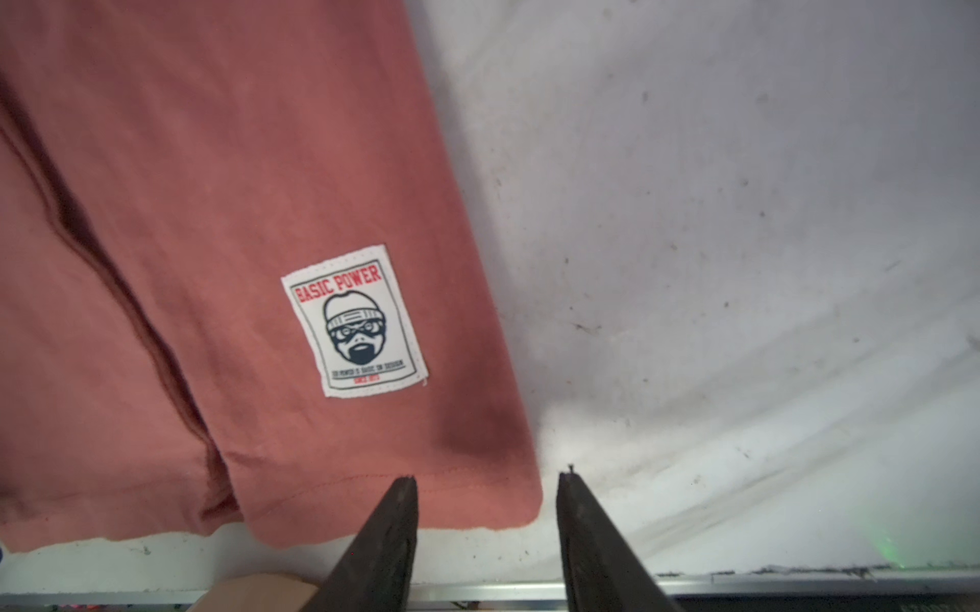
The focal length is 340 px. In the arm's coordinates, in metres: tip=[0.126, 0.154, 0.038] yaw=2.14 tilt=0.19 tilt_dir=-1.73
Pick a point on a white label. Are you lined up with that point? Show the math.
White label: at (345, 296)
Where the gripper would land: (497, 430)
Offset right in the image ≈ -0.048 m
Offset up in the image ≈ 0.045 m
Image right, in the arm's axes = (cos(yaw), sin(yaw)) = (cos(2.14), sin(2.14)) = (-0.539, 0.842)
Image up, in the arm's axes = (-sin(yaw), cos(yaw)) = (-0.842, -0.539)
Move = offset right × image right + offset up × image up = -0.048 × (-0.539, 0.842) + 0.045 × (-0.842, -0.539) = (-0.012, -0.065) m
Goal = tip + move = (0.126, 0.154) + (-0.012, -0.065) = (0.114, 0.089) m
Distance to move = √((-0.012)² + (-0.065)²) = 0.066 m
Lined up (within 0.02 m)? 0.066 ≥ 0.02, so no
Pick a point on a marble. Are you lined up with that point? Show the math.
Marble: at (716, 164)
Where the gripper would land: (497, 430)
Offset right in the image ≈ 0.055 m
Offset up in the image ≈ 0.081 m
Image right, in the arm's axes = (cos(yaw), sin(yaw)) = (cos(2.14), sin(2.14)) = (-0.539, 0.842)
Image up, in the arm's axes = (-sin(yaw), cos(yaw)) = (-0.842, -0.539)
Move = offset right × image right + offset up × image up = 0.055 × (-0.539, 0.842) + 0.081 × (-0.842, -0.539) = (-0.098, 0.003) m
Goal = tip + move = (0.126, 0.154) + (-0.098, 0.003) = (0.028, 0.157) m
Distance to move = √((-0.098)² + 0.003²) = 0.098 m
Lined up (within 0.02 m)? 0.098 ≥ 0.02, so no
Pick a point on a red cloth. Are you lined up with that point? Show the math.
Red cloth: at (236, 126)
Where the gripper would land: (497, 430)
Offset right in the image ≈ -0.073 m
Offset up in the image ≈ 0.090 m
Image right, in the arm's axes = (cos(yaw), sin(yaw)) = (cos(2.14), sin(2.14)) = (-0.539, 0.842)
Image up, in the arm's axes = (-sin(yaw), cos(yaw)) = (-0.842, -0.539)
Move = offset right × image right + offset up × image up = -0.073 × (-0.539, 0.842) + 0.090 × (-0.842, -0.539) = (-0.036, -0.110) m
Goal = tip + move = (0.126, 0.154) + (-0.036, -0.110) = (0.090, 0.044) m
Distance to move = √((-0.036)² + (-0.110)²) = 0.116 m
Lined up (within 0.02 m)? 0.116 ≥ 0.02, so no
